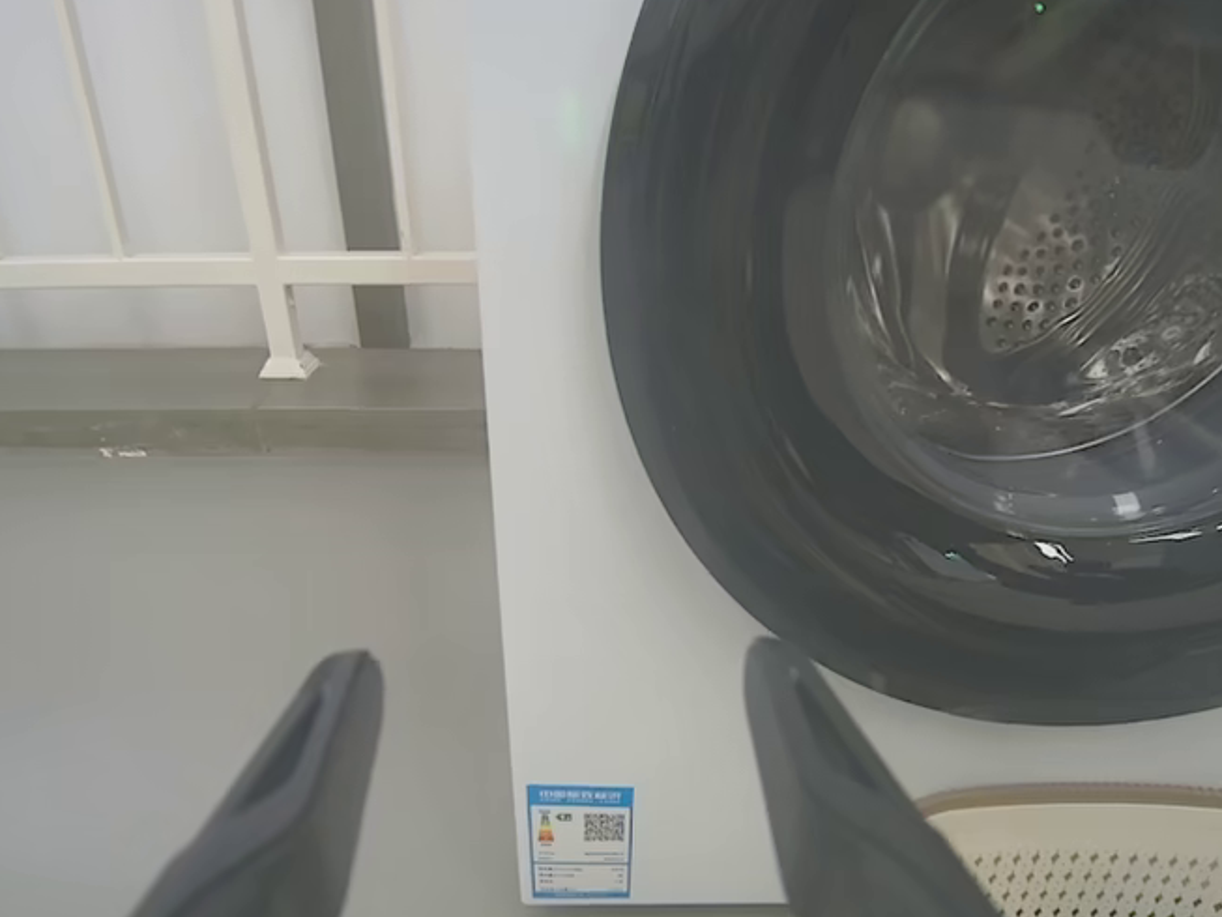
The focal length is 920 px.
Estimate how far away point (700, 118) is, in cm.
34.6
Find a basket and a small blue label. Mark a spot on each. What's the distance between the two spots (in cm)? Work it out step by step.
Basket: at (1108, 859), depth ~ 57.7 cm
Small blue label: at (577, 818), depth ~ 58.1 cm
Offset in the image plane ~ 33.7 cm
Depth offset = 58.1 - 57.7 = 0.4 cm
Distance = sqrt(offset in the image plane**2 + depth offset**2) = sqrt(33.7**2 + 0.4**2) = 33.7 cm
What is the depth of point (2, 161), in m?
1.213
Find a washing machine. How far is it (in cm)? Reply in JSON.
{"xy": [1125, 219], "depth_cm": 43.3}
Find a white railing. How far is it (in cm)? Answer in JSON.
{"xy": [268, 270], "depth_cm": 127.3}
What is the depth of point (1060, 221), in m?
0.433
